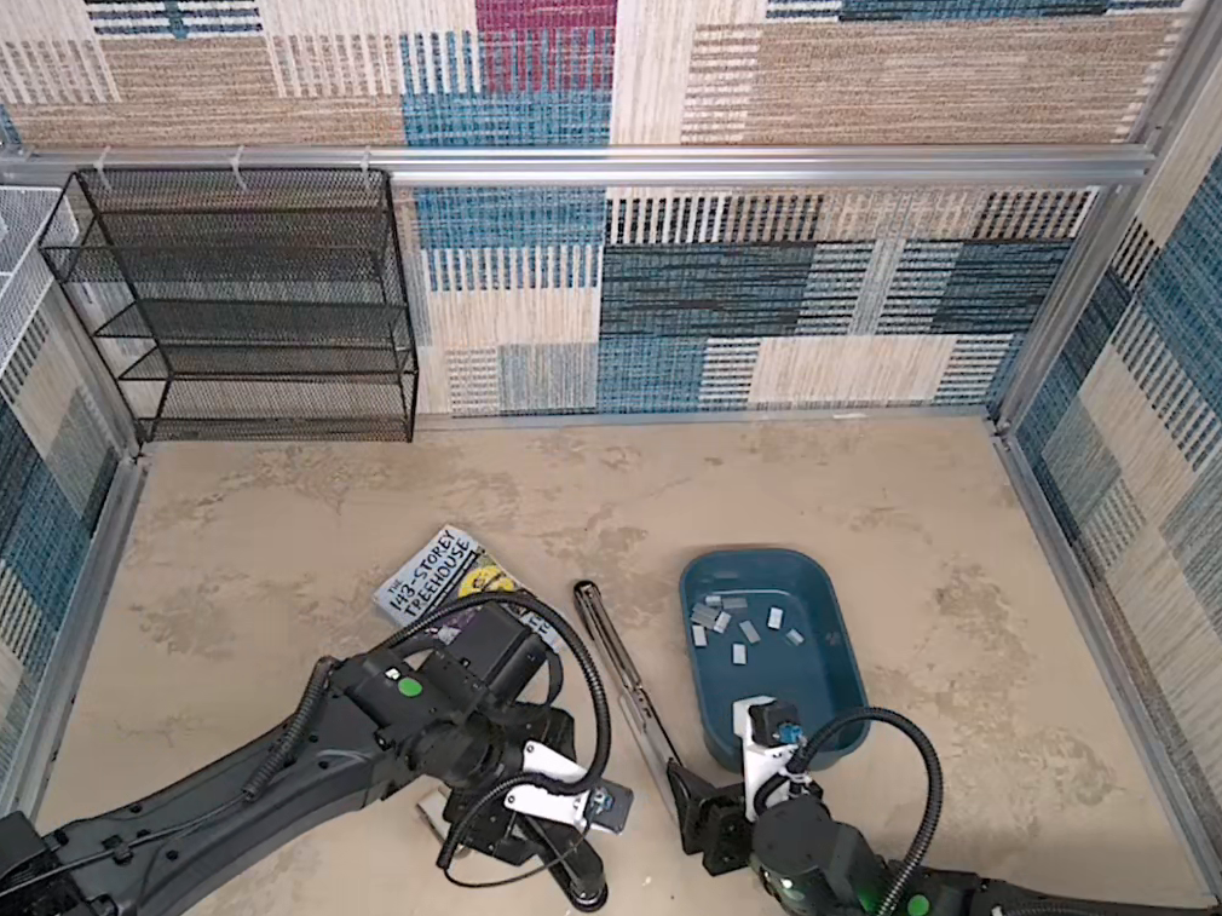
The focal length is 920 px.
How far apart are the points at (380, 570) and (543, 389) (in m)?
0.34
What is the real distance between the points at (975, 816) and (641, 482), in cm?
52.5
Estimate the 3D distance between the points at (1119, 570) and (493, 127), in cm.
86.3
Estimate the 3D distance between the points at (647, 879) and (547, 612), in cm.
35.9
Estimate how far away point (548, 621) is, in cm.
64.0
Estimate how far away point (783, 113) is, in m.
0.95
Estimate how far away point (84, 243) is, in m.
0.94
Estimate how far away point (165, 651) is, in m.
1.02
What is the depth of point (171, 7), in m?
0.85
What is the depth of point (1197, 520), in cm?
92.7
